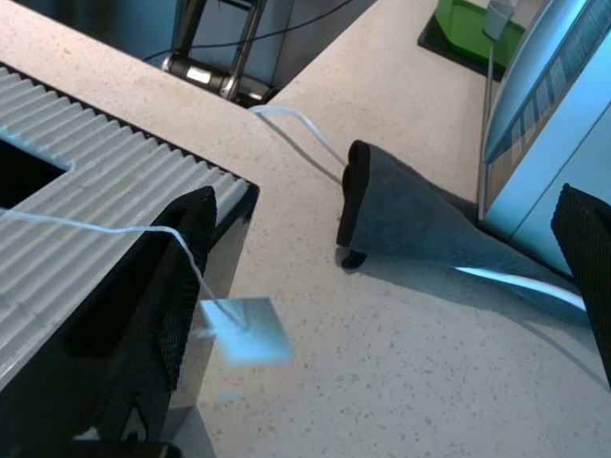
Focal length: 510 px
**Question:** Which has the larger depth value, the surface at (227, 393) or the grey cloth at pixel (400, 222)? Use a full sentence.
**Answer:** Of the pair the surface at (227, 393) and the grey cloth at pixel (400, 222), the one farther out is the grey cloth at pixel (400, 222).

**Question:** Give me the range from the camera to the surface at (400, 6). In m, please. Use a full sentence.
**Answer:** Measured from the camera, the surface at (400, 6) is 0.898 metres away.

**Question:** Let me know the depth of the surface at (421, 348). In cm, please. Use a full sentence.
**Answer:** The camera sees the surface at (421, 348) at a depth of 34.3 centimetres.

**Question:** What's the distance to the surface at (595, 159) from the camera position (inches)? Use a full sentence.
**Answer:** Relative to the camera, the surface at (595, 159) sits at a depth of 15.0 inches.

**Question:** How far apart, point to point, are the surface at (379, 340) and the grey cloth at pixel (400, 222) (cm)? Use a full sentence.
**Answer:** Going straight from the surface at (379, 340) to the grey cloth at pixel (400, 222) covers 8.8 centimetres.

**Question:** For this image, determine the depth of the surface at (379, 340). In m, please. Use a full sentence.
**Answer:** The camera sees the surface at (379, 340) at a depth of 0.339 metres.

